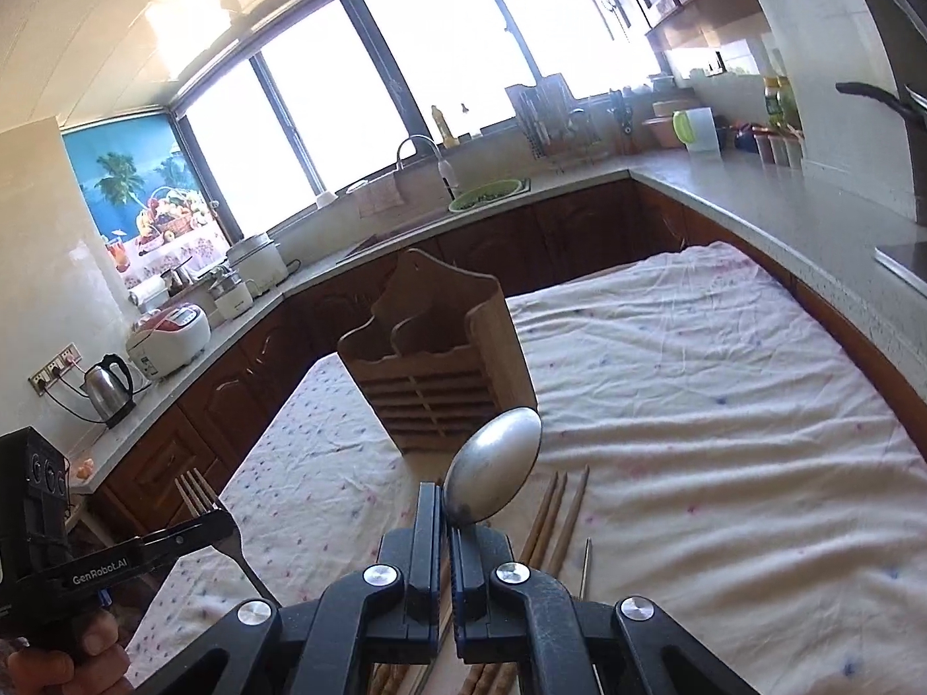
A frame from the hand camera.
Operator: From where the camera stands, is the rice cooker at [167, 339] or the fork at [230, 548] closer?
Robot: fork
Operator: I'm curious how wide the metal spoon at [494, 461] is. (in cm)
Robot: 2.0
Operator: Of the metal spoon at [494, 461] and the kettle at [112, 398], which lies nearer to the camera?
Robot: metal spoon
